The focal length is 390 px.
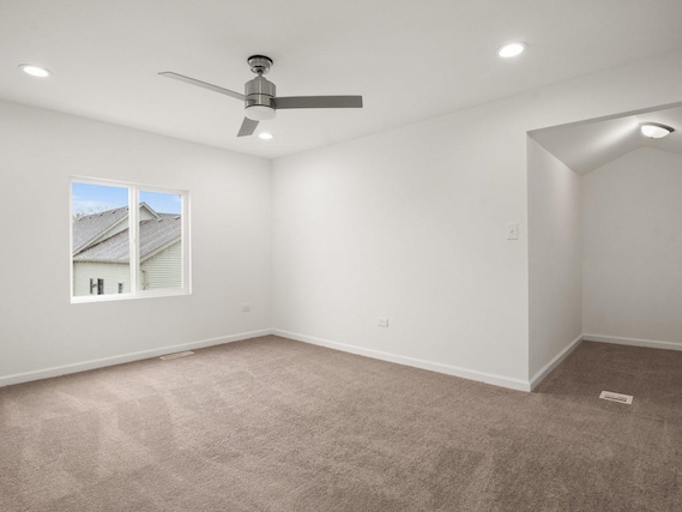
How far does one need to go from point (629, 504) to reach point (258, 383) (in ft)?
8.73

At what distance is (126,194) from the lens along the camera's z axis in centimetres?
429

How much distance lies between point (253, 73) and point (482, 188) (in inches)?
85.4

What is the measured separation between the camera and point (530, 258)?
3346 millimetres

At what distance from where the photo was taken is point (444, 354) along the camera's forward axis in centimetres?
382

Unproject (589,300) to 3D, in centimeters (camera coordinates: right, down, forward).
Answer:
(328, 59, 531)

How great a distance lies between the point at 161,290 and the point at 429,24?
3895 mm

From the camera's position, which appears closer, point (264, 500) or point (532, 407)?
point (264, 500)

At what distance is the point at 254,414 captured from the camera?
2.84 meters

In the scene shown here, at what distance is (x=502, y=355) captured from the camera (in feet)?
11.3

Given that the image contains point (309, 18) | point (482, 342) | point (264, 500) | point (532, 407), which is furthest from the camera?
point (482, 342)

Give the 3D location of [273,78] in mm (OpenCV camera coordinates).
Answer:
(-520, -1363, 3003)

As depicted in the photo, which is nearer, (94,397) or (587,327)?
(94,397)

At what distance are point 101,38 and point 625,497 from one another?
3.82m

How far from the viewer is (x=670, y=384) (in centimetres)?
349

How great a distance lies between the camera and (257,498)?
1.86 meters

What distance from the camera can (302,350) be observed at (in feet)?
15.3

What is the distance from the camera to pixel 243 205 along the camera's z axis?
524 centimetres

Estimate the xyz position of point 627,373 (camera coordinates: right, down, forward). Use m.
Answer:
(2.72, 1.12, 3.82)

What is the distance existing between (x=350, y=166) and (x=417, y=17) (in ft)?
7.86

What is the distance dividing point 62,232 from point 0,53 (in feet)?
5.40

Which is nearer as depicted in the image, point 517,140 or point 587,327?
point 517,140

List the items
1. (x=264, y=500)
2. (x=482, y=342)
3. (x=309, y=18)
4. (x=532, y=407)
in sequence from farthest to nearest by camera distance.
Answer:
(x=482, y=342)
(x=532, y=407)
(x=309, y=18)
(x=264, y=500)
